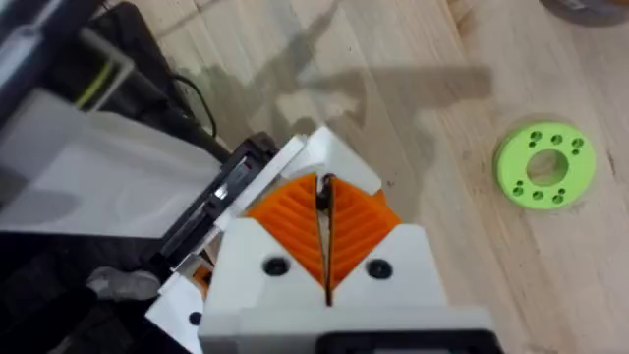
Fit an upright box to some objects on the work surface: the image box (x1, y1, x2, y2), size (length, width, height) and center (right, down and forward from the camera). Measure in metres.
green plastic ring: [494, 122, 596, 209], [0.089, 0.083, 0.021], [0.224, -0.012, 0.355] m

